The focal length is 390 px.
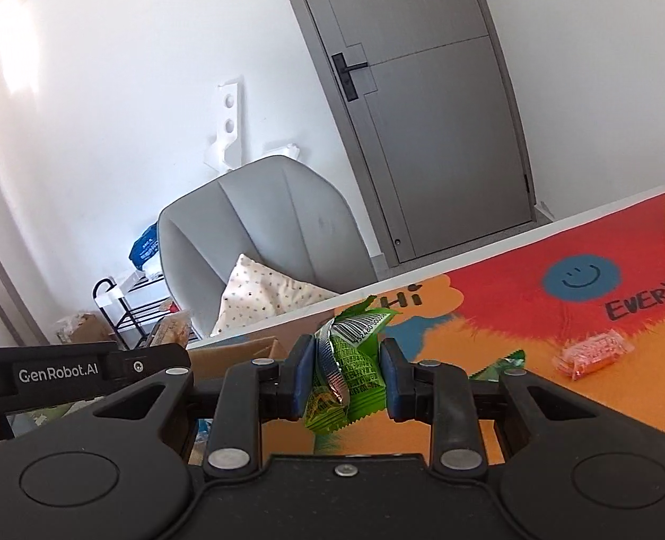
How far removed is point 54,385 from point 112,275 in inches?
96.37

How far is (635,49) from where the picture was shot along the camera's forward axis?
670 millimetres

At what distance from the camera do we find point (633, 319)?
29.4cm

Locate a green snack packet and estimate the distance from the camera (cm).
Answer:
(353,372), 12.7 cm

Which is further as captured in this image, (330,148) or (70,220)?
(70,220)

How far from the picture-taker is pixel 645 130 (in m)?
0.782

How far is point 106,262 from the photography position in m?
2.143

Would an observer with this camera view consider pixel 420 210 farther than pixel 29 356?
Yes

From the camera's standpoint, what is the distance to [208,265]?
87.9 centimetres

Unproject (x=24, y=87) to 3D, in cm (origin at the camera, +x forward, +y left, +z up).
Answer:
(163.8, 186.6, 105.5)

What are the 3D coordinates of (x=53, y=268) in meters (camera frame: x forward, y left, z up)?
(2.180, 1.870, -0.018)

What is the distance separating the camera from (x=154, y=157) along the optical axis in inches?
72.73

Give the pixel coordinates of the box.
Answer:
(239, 351)

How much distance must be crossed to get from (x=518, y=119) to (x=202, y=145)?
156.7cm

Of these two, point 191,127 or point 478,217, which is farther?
point 478,217

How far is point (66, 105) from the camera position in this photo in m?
1.707

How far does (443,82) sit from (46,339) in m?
2.964

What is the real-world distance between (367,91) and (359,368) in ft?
5.843

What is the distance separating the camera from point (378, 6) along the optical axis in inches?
59.07

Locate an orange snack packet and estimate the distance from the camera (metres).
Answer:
(592, 354), 0.268 metres
